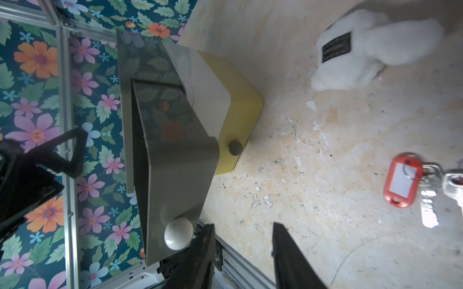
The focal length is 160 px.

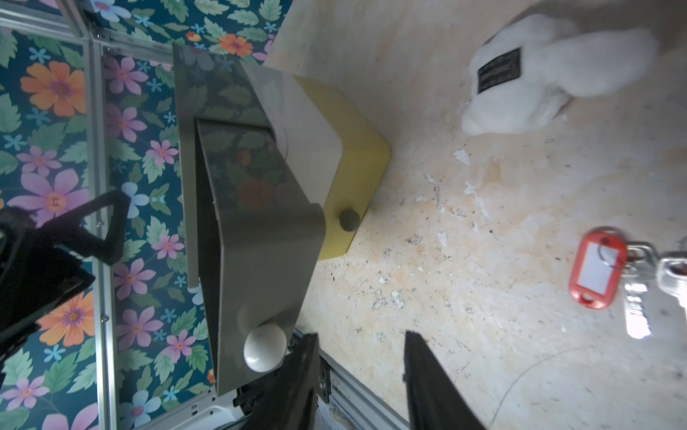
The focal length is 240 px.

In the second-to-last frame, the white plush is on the right.
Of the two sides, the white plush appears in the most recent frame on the right.
